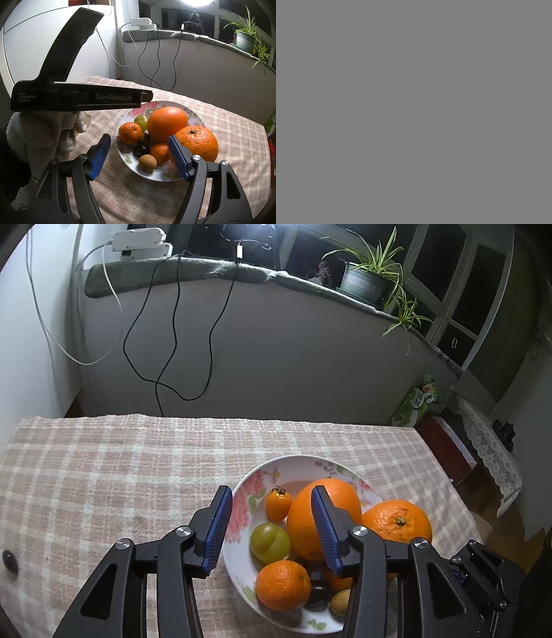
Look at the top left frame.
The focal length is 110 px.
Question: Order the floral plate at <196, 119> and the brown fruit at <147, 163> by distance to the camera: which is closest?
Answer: the brown fruit

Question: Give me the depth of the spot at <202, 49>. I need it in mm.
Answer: 386 mm

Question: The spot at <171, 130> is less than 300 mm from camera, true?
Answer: yes

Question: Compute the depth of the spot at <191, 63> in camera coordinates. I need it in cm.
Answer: 46.2 cm

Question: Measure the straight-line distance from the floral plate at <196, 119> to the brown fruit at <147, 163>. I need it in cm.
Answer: 14.2 cm

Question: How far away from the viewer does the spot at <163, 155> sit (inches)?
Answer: 5.8 in

